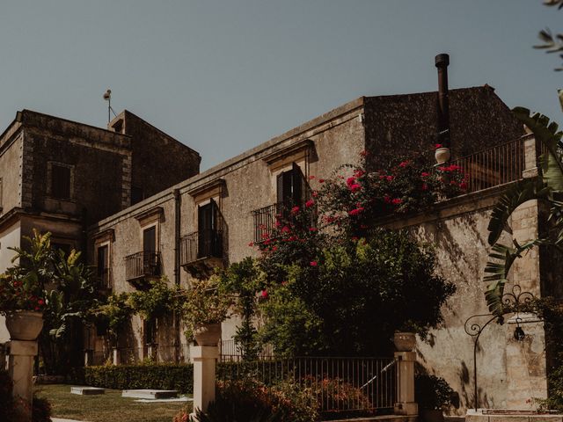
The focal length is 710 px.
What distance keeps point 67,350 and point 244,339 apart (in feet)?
35.1

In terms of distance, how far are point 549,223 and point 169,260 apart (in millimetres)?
14847

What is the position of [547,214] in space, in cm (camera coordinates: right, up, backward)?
(514, -8, -1370)

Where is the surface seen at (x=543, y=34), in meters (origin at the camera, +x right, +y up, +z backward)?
(1.28, 0.86, -3.46)

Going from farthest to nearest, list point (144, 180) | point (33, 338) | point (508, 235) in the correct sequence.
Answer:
point (144, 180)
point (508, 235)
point (33, 338)

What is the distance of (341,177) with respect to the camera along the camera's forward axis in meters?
18.4

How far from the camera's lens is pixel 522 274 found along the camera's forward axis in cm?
1364

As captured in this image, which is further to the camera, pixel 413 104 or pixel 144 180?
pixel 144 180

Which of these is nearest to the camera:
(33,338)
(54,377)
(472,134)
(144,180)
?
(33,338)

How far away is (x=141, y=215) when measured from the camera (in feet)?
89.5

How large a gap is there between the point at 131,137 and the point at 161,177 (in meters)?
2.53

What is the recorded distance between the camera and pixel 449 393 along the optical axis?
13.9 meters

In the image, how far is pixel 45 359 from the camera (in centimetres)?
2644

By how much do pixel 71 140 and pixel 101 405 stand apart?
18.1 meters

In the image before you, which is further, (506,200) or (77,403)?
(77,403)

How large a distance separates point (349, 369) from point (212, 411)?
3636mm

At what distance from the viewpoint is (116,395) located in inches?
749

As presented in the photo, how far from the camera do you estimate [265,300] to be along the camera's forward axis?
18609 mm

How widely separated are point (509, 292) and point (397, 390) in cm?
309

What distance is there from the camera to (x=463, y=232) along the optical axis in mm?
15250

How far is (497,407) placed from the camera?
13938mm

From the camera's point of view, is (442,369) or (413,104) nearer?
(442,369)

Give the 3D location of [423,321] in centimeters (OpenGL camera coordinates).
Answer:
(283, -220, -1412)
